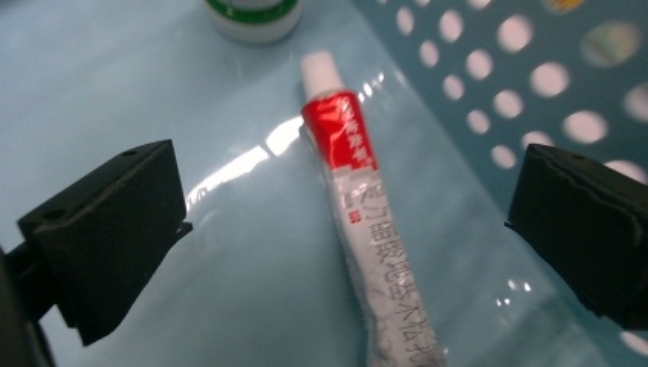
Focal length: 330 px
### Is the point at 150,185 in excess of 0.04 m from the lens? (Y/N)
Y

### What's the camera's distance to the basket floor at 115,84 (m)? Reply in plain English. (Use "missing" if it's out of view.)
The camera is separated from the basket floor at 115,84 by 0.129 m.

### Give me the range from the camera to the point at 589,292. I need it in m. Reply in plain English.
Along the camera's viewing axis, the point at 589,292 is 0.067 m out.

